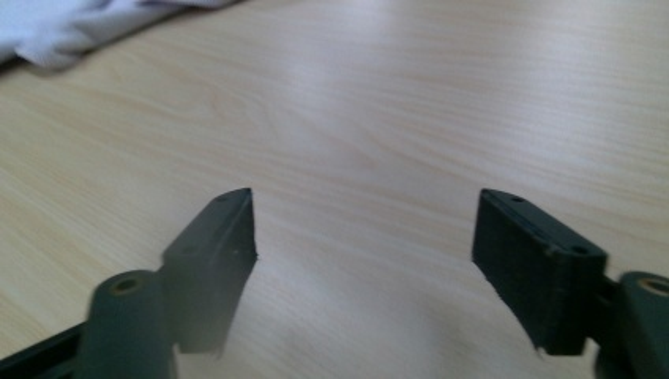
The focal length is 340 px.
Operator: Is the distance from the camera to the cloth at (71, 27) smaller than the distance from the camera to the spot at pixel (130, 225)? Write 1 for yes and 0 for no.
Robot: 0
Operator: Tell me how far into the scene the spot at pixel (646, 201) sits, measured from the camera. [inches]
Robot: approx. 6.1 inches
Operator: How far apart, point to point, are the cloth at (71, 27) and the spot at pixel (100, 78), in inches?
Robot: approx. 3.7 inches
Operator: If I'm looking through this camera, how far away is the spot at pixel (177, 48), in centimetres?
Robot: approx. 26.8 centimetres
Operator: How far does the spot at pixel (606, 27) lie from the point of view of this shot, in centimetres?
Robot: approx. 24.7 centimetres
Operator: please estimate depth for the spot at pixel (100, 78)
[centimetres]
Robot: approx. 24.9 centimetres
